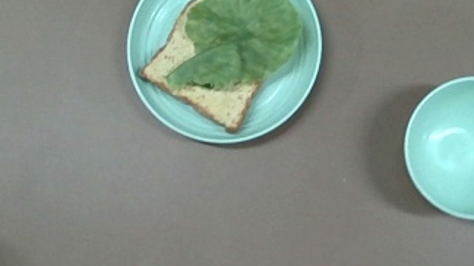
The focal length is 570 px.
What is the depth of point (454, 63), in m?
0.589
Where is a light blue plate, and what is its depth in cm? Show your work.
Position in the image: (284, 92)
Opposite edges: (128, 47), (321, 47)
Span in pixels = 321 - 128 = 193 px
Real span ≈ 19.9 cm
Distance = focal length * real span / span in pixels = 570 * 19.9 / 193 = 58.8 cm
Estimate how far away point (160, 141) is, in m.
0.600
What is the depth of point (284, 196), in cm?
59.1
